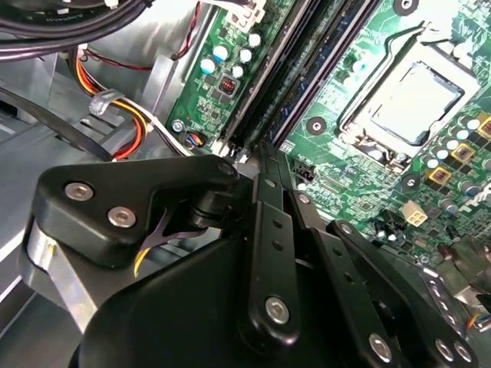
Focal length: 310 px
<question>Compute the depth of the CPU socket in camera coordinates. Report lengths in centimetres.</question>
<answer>16.4</answer>
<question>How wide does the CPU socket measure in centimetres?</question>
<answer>5.1</answer>
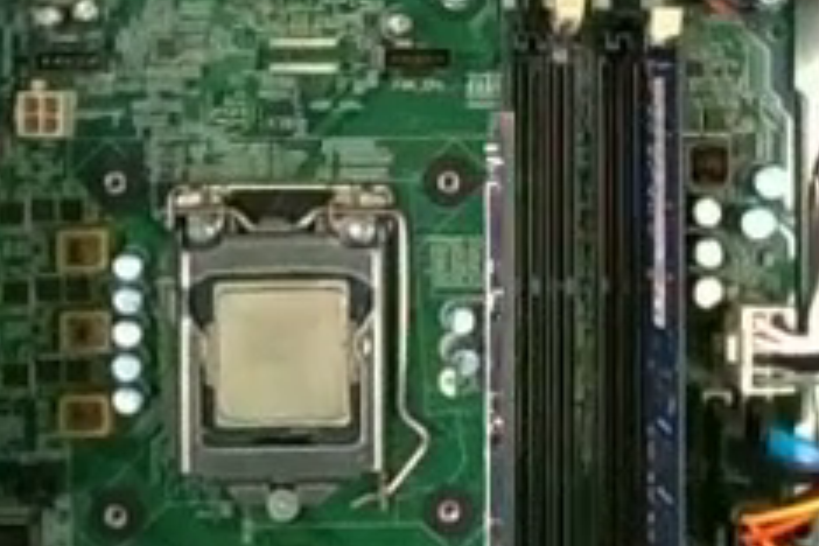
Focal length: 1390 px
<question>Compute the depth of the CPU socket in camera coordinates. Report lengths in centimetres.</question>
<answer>31.0</answer>
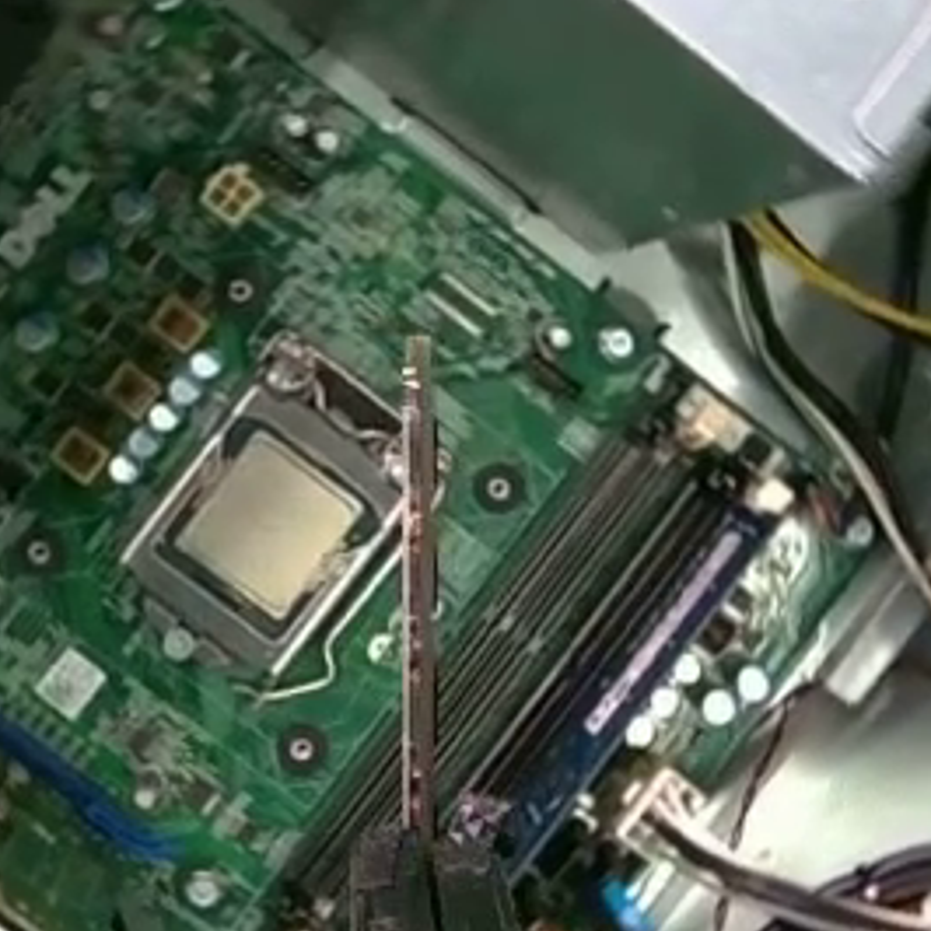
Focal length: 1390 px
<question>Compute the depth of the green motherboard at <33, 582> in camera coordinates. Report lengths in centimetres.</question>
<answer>31.7</answer>
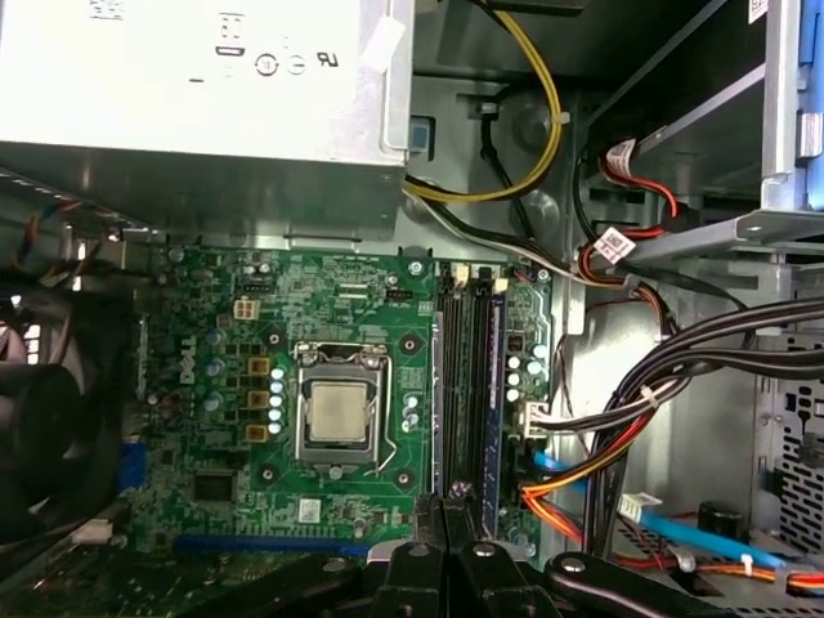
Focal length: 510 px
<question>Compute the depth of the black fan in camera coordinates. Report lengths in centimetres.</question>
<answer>19.2</answer>
